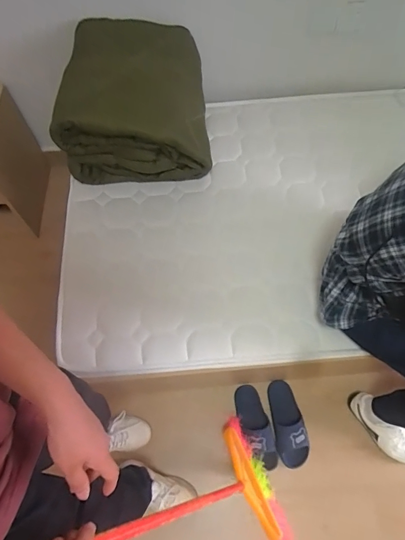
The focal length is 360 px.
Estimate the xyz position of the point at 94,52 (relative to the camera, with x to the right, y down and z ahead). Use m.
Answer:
(-0.368, -0.743, 1.240)

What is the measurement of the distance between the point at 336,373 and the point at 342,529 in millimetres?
521

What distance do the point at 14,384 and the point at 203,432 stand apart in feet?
3.496

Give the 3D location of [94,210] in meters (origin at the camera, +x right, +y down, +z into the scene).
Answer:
(-0.394, -0.218, 1.327)

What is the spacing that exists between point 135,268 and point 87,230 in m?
0.232

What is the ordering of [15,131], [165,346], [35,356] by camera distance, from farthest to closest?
[15,131]
[165,346]
[35,356]

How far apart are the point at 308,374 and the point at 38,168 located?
5.332 feet

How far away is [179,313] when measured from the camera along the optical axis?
114.9 centimetres

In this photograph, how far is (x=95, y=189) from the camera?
1370 mm

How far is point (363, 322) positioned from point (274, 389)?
21.62 inches

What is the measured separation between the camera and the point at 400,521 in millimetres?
1263

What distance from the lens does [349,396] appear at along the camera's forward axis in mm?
1396

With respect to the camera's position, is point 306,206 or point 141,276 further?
point 306,206

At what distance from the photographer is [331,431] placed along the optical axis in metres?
1.360

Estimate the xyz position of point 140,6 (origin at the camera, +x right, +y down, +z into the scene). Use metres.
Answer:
(-0.211, -0.891, 1.223)

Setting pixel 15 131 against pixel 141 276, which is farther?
pixel 15 131

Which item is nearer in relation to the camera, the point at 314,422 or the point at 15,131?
the point at 314,422

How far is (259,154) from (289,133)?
18.0cm

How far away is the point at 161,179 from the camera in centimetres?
137.1

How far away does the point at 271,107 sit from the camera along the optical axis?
155.8 cm

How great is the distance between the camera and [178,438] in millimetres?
1332

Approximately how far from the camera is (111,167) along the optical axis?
1.280 meters

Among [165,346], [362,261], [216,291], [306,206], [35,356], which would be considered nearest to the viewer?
[35,356]
